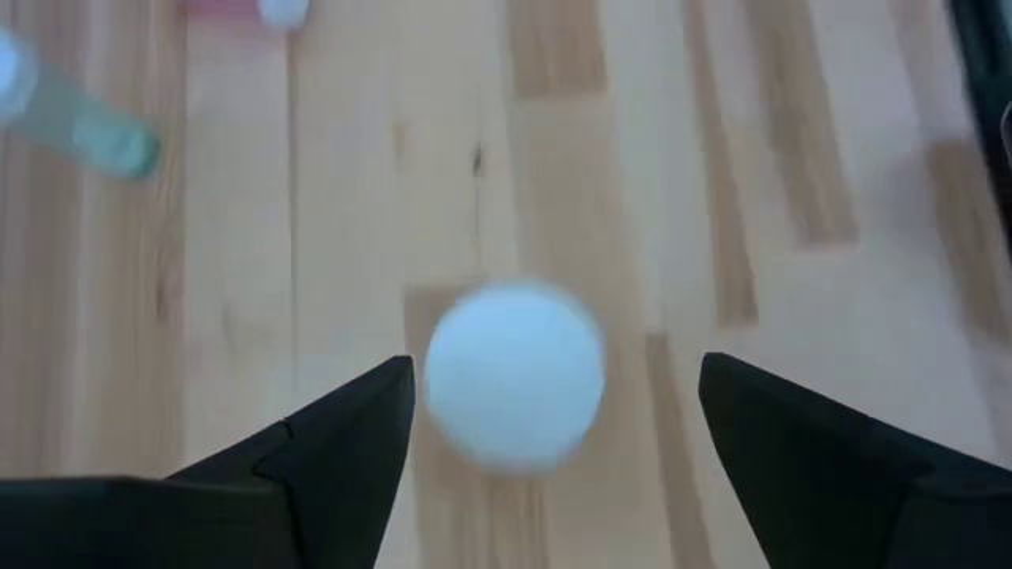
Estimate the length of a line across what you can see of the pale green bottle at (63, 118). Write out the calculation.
True size ~ 2.2 cm
Edge pixels: (45, 145), (82, 91)
Size in pixels = sqrt((82 - 45)**2 + (145 - 91)**2) = 65 px
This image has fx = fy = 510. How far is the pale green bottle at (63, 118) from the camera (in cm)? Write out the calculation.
Distance from the camera = focal length * true size / size in pixels = 510 * 2.2 / 65 = 17.3 cm
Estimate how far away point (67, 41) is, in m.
0.222
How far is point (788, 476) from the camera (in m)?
0.078
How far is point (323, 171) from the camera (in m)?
0.208
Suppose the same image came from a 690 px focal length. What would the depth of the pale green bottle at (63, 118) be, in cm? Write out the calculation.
Distance from the camera = focal length * true size / size in pixels = 690 * 2.2 / 65 = 23.4 cm
